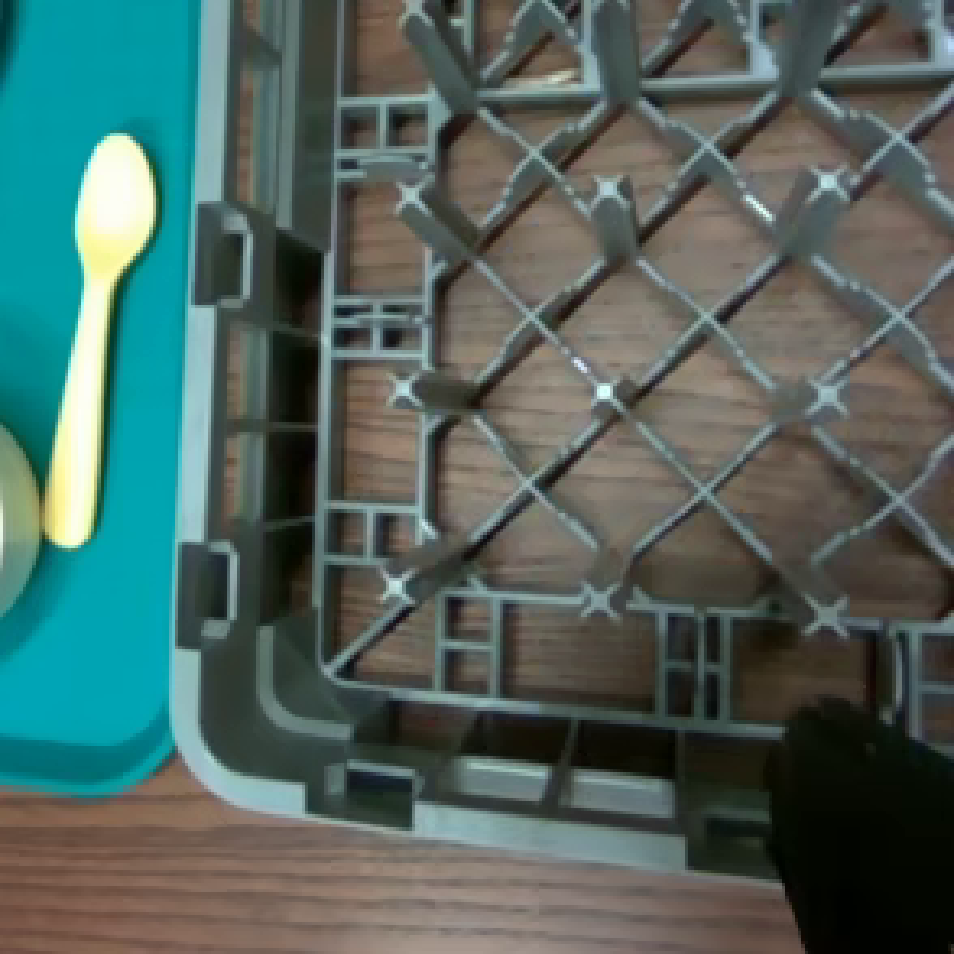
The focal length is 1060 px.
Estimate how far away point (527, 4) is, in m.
0.355
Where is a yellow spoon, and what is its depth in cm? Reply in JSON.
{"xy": [118, 196], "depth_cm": 40.7}
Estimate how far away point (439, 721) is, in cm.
34.8
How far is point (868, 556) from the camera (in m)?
0.322
